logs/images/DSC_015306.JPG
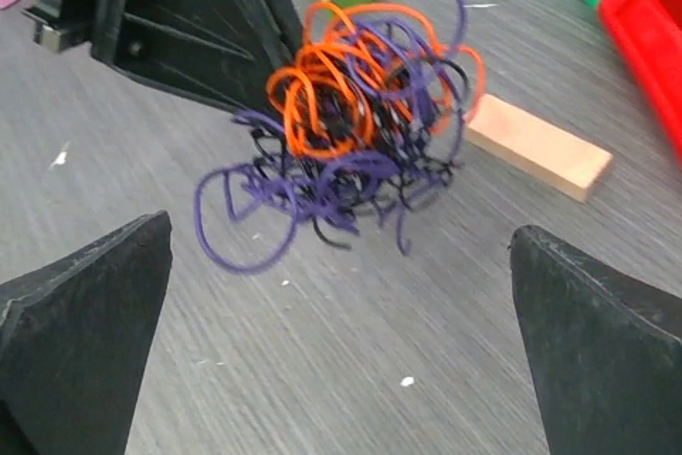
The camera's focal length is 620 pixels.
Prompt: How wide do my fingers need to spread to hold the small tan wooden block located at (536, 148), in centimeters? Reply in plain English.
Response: The true width of the small tan wooden block located at (536, 148) is 2.8 cm.

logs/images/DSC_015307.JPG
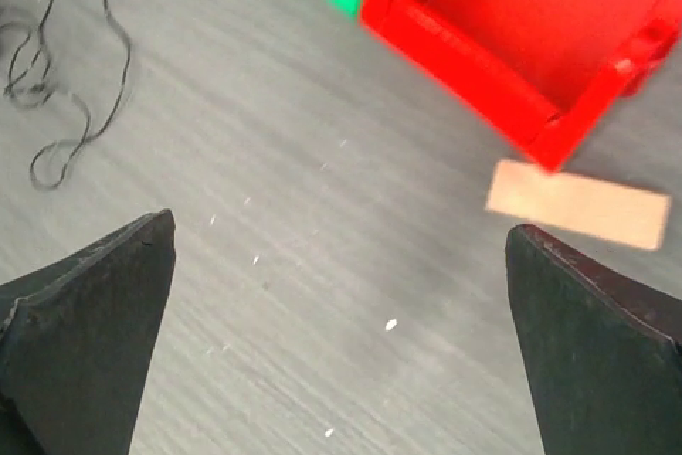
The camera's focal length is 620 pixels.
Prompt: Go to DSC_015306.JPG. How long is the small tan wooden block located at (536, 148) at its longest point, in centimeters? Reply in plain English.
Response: At its longest, the small tan wooden block located at (536, 148) measures roughly 6.9 cm.

